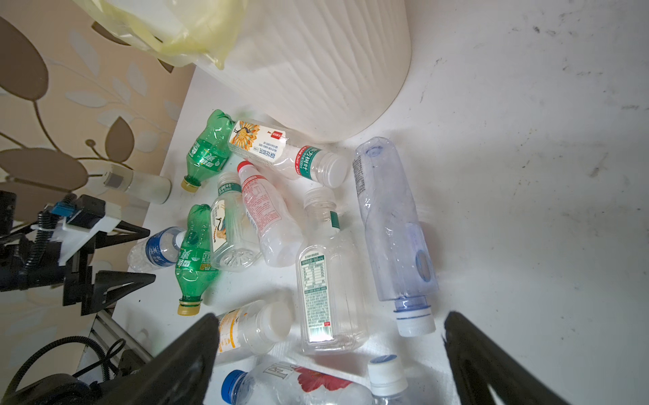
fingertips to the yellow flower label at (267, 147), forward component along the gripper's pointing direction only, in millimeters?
Still 249 millimeters.
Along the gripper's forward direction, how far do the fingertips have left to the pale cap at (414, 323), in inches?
I'd say 2.5 inches.
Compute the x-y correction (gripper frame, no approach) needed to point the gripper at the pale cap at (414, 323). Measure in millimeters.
Shift 71 millimeters right and 89 millimeters down.
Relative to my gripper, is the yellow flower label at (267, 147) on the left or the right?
I'd say left.
